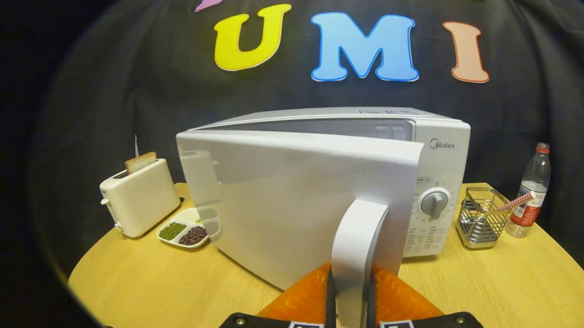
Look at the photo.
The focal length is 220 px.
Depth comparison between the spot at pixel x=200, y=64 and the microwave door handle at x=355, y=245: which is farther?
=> The spot at pixel x=200, y=64.
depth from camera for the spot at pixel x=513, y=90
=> About 41.8 cm.
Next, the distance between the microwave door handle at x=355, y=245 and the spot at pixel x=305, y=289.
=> About 4.1 cm.
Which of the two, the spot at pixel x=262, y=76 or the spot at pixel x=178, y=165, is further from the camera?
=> The spot at pixel x=178, y=165.
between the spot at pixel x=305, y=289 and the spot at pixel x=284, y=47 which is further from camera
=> The spot at pixel x=284, y=47.
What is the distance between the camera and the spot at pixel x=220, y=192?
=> About 22.9 cm.
